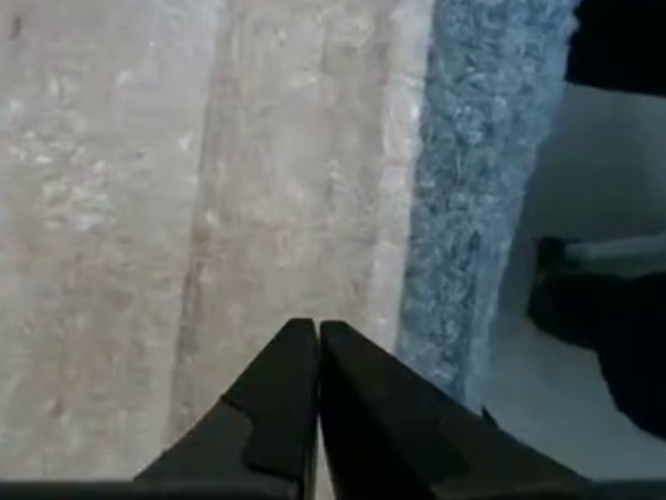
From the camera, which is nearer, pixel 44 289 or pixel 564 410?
pixel 44 289

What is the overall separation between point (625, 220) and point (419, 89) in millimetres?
1034

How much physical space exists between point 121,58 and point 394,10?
68 millimetres

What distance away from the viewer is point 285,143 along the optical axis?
0.151m

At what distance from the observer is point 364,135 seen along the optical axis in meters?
0.157

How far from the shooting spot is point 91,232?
136mm

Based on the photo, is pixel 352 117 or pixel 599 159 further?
pixel 599 159

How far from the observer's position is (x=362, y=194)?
0.157 m

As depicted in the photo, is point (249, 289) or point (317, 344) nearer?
point (317, 344)

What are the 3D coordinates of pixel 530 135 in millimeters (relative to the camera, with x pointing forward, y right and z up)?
(169, 50, 29)

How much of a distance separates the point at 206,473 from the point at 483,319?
0.383ft

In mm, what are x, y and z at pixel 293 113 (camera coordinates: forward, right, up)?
(151, -10, 32)

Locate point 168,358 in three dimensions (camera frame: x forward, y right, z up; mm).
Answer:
(142, -37, -25)

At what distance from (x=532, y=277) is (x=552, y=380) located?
0.164m

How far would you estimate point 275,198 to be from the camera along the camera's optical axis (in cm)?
15.0

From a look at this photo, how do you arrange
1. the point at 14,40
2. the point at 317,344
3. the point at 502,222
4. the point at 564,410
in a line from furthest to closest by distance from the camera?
1. the point at 564,410
2. the point at 502,222
3. the point at 14,40
4. the point at 317,344

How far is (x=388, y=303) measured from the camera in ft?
0.522

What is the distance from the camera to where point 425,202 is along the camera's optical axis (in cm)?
16.1

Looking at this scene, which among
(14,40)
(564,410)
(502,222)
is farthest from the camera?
(564,410)

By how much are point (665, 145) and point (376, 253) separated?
1.112 meters

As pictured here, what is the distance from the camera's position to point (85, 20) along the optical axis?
134mm

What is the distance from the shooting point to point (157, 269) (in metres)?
0.141

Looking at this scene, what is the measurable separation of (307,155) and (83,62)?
0.179ft
